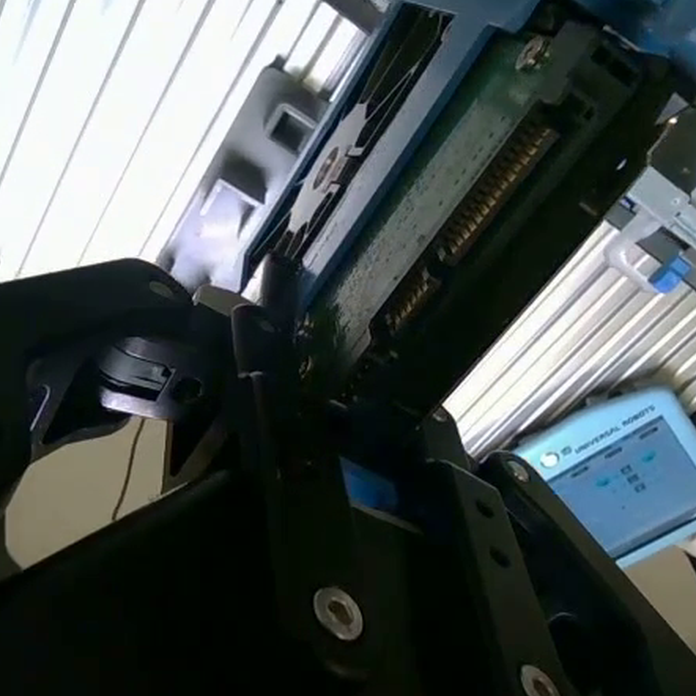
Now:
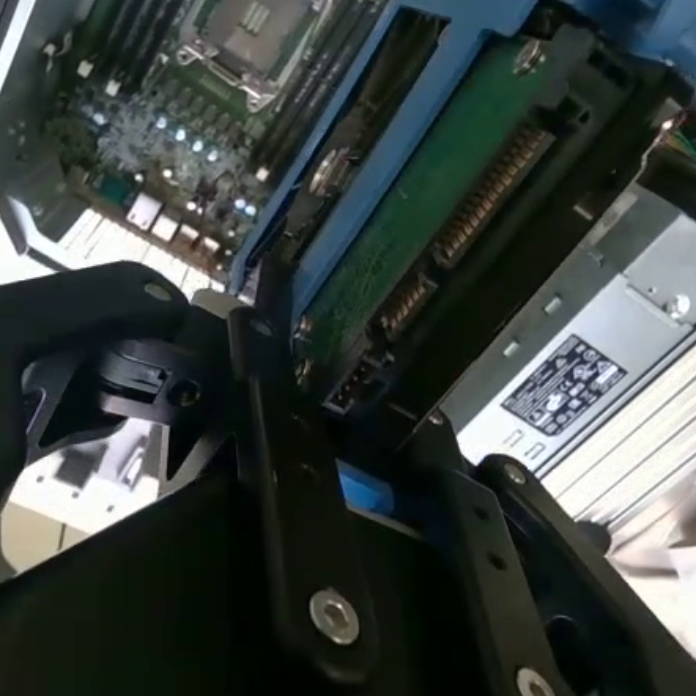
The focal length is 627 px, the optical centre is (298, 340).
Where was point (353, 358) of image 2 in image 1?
moved
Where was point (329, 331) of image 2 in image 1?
moved
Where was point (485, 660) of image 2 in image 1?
on the gripper
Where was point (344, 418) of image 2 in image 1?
moved
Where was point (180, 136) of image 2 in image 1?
out of view
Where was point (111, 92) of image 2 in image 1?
out of view
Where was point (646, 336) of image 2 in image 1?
out of view
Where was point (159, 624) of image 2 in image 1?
on the gripper
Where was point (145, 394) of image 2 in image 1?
on the gripper
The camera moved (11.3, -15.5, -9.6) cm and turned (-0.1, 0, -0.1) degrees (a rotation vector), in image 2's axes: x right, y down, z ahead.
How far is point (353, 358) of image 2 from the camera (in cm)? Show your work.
Match in image 1: it moved, so can't triangulate
Estimated depth ≈ 11.4 cm
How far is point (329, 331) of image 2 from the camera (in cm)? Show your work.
Match in image 1: it moved, so can't triangulate
Estimated depth ≈ 12.6 cm
